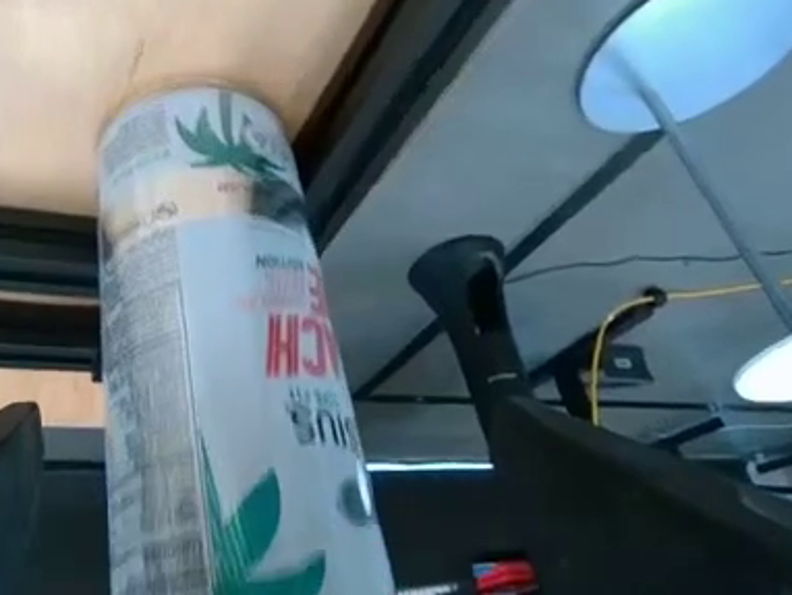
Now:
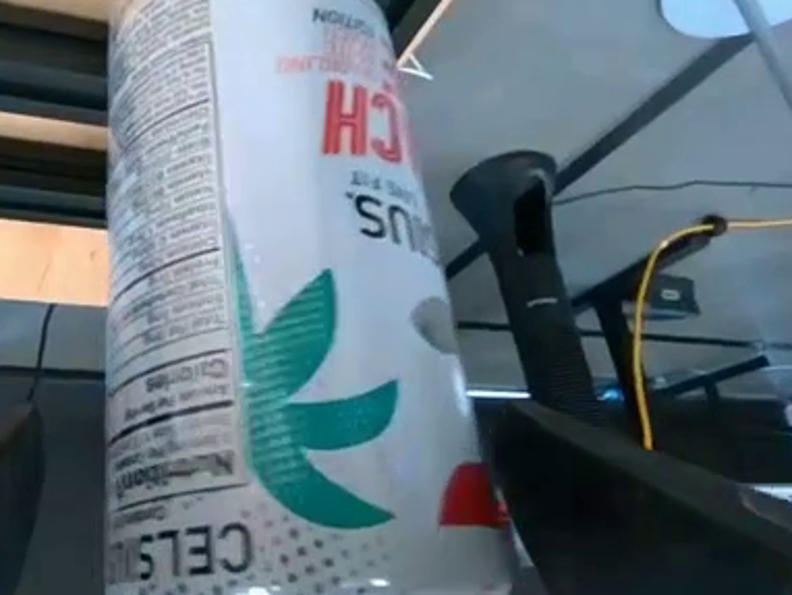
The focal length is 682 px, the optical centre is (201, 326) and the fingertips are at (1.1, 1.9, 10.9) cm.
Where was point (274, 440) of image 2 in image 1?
out of view
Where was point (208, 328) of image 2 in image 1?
[187, 518]
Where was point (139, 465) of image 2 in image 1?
out of view
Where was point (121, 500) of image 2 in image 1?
out of view
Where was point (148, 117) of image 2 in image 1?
[136, 343]
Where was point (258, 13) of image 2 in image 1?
[215, 261]
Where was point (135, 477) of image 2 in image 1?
out of view
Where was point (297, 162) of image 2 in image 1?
[247, 385]
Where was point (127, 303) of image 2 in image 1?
[125, 491]
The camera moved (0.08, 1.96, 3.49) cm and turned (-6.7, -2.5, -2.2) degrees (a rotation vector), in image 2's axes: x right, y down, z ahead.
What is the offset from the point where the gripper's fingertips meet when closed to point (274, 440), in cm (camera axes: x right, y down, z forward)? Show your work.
In image 1: out of view, so can't triangulate
Depth by eye ≈ 8.1 cm
Right of the camera = (x - centre x) × depth / focal length = (274 - 201) × 8.1 / 682 = 0.9 cm
Down from the camera = (y - centre y) × depth / focal length = (440 - 326) × 8.1 / 682 = 1.4 cm
Offset = (right, down, depth) - fingertips = (0.9, 1.4, 8.1) - (1.1, 1.9, 10.9) = (-0.2, -0.5, -2.8) cm
Between the fingers? maybe
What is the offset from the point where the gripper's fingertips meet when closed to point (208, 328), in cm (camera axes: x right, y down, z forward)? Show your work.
In image 1: (187, 518)
Lens distortion: small
Without the rotation = (187, 518) rotated by (6.7, 2.5, 2.2) degrees = (211, 434)
Shift in y = 434 - 328 = 106 px
Pixels from centre = 434 - 326 = 108 px
Depth = (focal length × move down - pixels from centre × move ahead) / shift = (682 × 1.96 - 108 × 3.49) / 106 = (1336.72 - 376.92) / 106 = 959.8 / 106 = 9.1 cm
Right of the camera = (x - centre x) × depth / focal length = (208 - 201) × 9.1 / 682 = 0.1 cm
Down from the camera = (y - centre y) × depth / focal length = (328 - 326) × 9.1 / 682 = 0.0 cm
Offset = (right, down, depth) - fingertips = (0.1, 0.0, 9.1) - (1.1, 1.9, 10.9) = (-1.0, -1.9, -1.8) cm
Between the fingers? no
